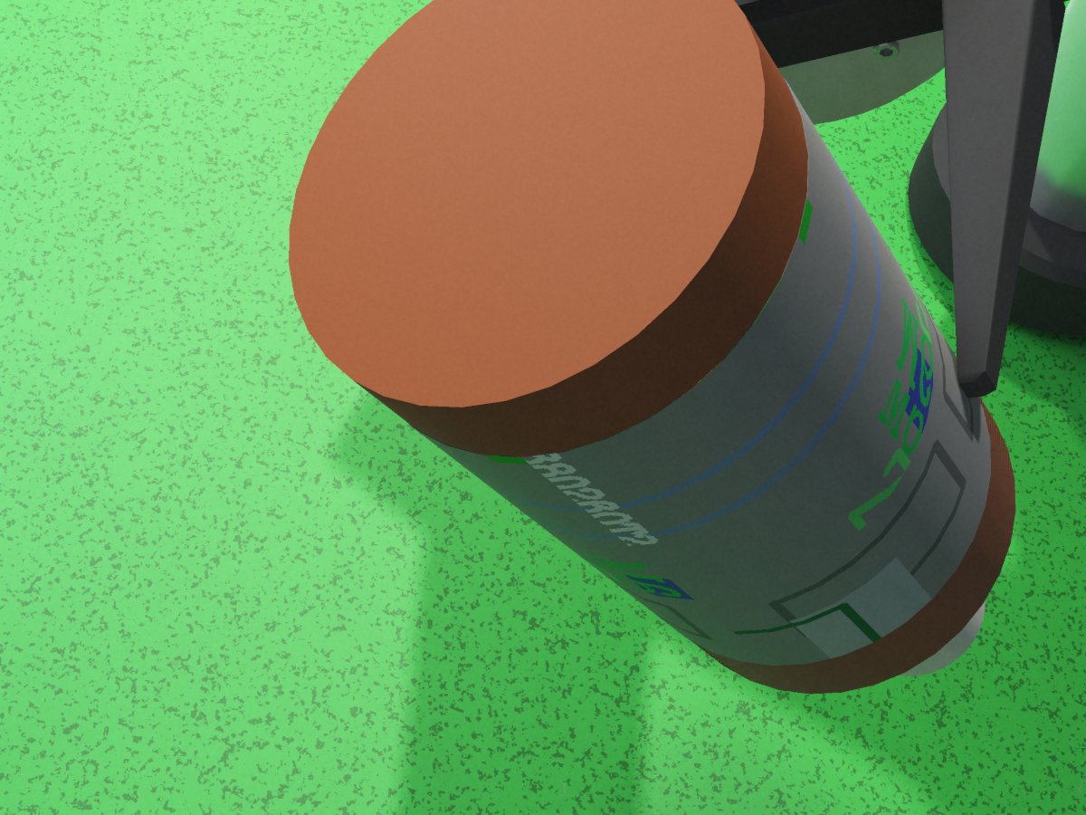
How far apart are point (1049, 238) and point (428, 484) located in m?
0.232

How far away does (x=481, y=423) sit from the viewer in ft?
0.660

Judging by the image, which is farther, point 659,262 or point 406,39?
point 406,39

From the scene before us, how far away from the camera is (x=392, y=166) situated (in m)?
0.220

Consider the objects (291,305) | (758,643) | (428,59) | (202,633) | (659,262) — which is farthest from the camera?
(291,305)

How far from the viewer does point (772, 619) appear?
0.259 metres

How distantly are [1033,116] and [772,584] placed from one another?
0.312 feet

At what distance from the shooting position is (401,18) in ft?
2.094

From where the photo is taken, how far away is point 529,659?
506 millimetres

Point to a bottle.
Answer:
(658, 329)

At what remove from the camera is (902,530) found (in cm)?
25.3

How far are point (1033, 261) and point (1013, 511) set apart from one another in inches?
12.08

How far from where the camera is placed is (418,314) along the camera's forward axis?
0.207 meters

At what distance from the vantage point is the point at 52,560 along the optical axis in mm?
500

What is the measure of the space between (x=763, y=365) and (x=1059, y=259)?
1.311ft

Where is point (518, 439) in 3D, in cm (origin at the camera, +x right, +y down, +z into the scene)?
(-0.3, 0.4, 20.5)

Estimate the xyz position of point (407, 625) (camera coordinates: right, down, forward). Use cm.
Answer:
(-4.1, 6.6, 50.6)

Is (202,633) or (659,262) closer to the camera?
(659,262)
